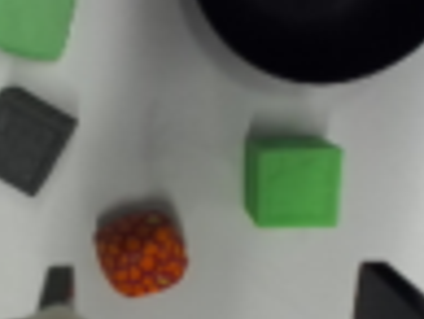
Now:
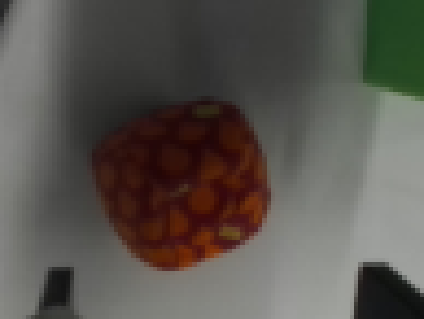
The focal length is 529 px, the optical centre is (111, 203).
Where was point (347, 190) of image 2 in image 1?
[232, 262]
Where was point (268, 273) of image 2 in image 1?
[188, 304]
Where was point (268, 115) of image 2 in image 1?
[190, 219]
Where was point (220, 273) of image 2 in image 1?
[161, 302]
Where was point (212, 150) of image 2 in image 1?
[150, 240]
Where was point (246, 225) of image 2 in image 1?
[171, 277]
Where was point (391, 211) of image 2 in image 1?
[256, 276]
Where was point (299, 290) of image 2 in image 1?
[205, 316]
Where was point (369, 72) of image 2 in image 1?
[242, 202]
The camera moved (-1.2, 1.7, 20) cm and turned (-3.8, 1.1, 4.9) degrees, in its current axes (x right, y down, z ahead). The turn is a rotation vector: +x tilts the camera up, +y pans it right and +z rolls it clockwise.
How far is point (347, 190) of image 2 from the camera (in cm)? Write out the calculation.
In image 1: (232, 262)
Lens distortion: small
With the camera's turn undone = (232, 262) rotated by (3.8, -1.1, -4.9) degrees = (224, 217)
Disparity in x = 224 - 347 = -123 px
Pixels from centre = 224 - 111 = 113 px
Depth = (focal length · move right - pixels from centre · move ahead) / disparity = (529 · (-1.2) - 113 · 20) / (-123) = (-634.8 - 2260) / (-123) = -2894.8 / (-123) = 23.5 cm
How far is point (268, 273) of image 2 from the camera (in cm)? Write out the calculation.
In image 1: (188, 304)
Lens distortion: small
With the camera's turn undone = (188, 304) rotated by (3.8, -1.1, -4.9) degrees = (184, 261)
Disparity in x = 184 - 268 = -84 px
Pixels from centre = 184 - 111 = 73 px
Depth = (focal length · move right - pixels from centre · move ahead) / disparity = (529 · (-1.2) - 73 · 20) / (-84) = (-634.8 - 1460) / (-84) = -2094.8 / (-84) = 24.9 cm
